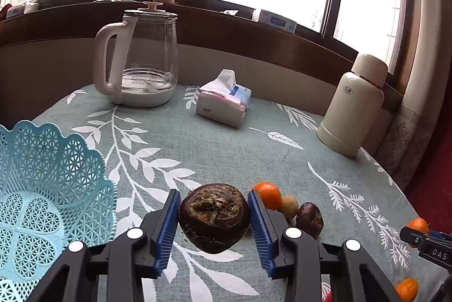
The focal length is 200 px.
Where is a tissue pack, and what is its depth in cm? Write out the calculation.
Pixel: (223, 100)
Endpoints: (200, 87), (247, 103)
Apparent size = sqrt((247 - 200)^2 + (103 - 87)^2) = 50 px
Actual size ≈ 9.7 cm
Depth = focal length * actual size / apparent size = 200 * 9.7 / 50 = 38.8 cm
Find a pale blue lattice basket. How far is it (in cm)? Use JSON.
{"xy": [65, 199], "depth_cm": 16.2}
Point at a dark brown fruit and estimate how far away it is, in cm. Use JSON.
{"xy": [213, 217], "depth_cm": 9.9}
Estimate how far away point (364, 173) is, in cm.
35.6
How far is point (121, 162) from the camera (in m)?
0.238
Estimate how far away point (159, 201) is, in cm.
20.7
